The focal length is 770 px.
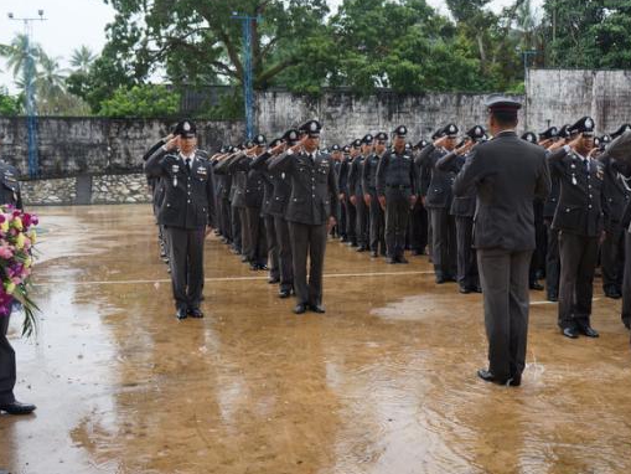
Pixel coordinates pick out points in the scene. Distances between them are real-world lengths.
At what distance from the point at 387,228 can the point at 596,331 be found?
4520 millimetres

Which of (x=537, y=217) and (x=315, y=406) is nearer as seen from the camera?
(x=315, y=406)

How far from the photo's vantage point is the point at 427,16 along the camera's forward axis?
964 inches

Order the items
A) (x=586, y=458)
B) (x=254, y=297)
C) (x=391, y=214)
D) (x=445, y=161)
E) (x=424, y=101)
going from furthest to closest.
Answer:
(x=424, y=101) → (x=391, y=214) → (x=254, y=297) → (x=445, y=161) → (x=586, y=458)

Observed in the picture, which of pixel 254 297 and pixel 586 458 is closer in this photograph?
pixel 586 458

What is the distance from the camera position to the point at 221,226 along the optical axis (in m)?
13.2

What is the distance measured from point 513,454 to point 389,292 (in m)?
4.45

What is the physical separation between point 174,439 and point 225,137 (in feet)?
69.7

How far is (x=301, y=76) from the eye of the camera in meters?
23.2

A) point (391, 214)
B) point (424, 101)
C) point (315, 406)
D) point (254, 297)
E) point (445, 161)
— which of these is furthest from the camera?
point (424, 101)

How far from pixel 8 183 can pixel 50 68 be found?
60874 millimetres

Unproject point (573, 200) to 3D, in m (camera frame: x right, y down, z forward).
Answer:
(1.96, -0.28, 5.77)

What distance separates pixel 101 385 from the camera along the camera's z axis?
4649 millimetres

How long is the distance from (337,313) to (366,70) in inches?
658

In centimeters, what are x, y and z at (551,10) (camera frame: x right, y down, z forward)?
(883, -848, 2867)

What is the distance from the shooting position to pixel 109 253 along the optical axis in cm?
1125

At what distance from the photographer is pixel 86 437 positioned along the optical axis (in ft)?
12.4

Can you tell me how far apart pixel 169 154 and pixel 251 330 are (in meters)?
1.81

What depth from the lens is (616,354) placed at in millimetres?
5193

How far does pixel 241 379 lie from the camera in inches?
185

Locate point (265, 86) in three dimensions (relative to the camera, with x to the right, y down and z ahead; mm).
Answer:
(-1545, -4712, 24218)

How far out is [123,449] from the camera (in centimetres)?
358
